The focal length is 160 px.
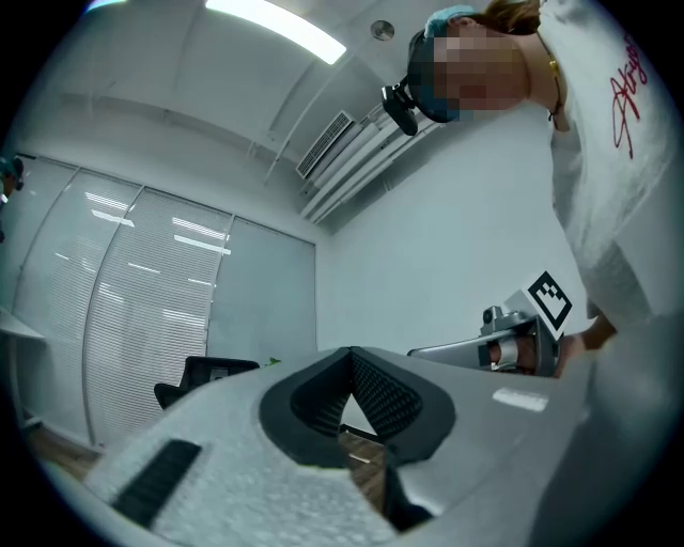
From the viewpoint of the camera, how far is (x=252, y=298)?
1403 millimetres

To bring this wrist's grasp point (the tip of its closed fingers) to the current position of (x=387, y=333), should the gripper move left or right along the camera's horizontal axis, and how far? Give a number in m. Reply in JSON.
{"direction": "right", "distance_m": 0.364}

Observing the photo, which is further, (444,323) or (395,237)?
(395,237)

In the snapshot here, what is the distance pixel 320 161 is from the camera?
1.59 metres

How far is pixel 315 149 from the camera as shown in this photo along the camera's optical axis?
1.46m

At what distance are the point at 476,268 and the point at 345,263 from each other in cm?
138.2

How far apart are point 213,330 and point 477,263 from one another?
6.892 feet

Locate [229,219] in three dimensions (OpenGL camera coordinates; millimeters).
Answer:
(-1229, 555, -1451)

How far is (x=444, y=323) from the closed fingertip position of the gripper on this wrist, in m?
1.21

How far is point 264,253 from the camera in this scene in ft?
5.35

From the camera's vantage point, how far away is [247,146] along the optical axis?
5.670ft

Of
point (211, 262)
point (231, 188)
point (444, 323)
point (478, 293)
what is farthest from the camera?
point (231, 188)

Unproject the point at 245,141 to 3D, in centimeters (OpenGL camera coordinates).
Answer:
(-138.4, 180.9, -165.4)

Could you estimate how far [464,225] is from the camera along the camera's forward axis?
3.485ft

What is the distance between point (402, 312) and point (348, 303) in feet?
2.12

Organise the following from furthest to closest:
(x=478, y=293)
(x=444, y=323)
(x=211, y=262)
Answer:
(x=211, y=262), (x=444, y=323), (x=478, y=293)

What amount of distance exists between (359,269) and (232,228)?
4.733ft

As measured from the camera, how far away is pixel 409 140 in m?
1.30

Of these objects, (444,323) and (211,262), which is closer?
(444,323)

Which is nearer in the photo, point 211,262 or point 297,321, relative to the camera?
point 211,262

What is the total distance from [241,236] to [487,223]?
2.21 metres

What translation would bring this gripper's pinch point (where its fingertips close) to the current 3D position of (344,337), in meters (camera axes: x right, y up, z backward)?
(-0.014, -0.662, -1.577)

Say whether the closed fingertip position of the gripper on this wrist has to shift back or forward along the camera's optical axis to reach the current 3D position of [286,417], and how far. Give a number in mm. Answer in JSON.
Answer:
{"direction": "back", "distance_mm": 60}

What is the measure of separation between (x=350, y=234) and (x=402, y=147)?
1183 mm

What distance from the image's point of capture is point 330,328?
186.4 cm

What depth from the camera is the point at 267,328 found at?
140.4 centimetres

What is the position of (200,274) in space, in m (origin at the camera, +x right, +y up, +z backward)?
(-1.268, -0.020, -1.133)
